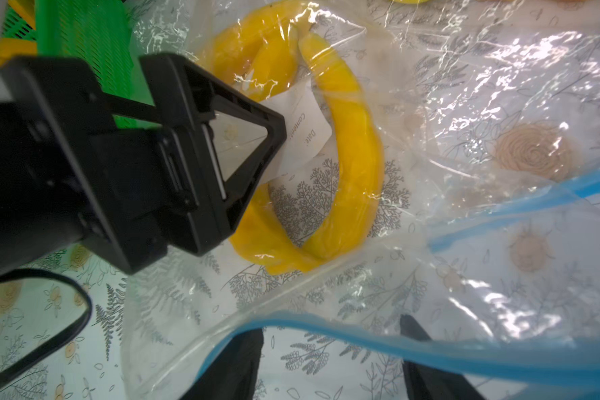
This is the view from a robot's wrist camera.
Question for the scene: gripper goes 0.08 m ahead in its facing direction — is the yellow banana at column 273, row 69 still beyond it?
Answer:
yes
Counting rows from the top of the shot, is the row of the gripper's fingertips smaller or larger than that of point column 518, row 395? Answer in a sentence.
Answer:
The row number is smaller for the gripper's fingertips.
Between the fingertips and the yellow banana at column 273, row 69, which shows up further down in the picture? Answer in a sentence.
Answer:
The fingertips are further down in the picture.
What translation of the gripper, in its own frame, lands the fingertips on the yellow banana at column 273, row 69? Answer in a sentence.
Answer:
The gripper should go 0.045 m to the left, 0.094 m up and 0.145 m forward.
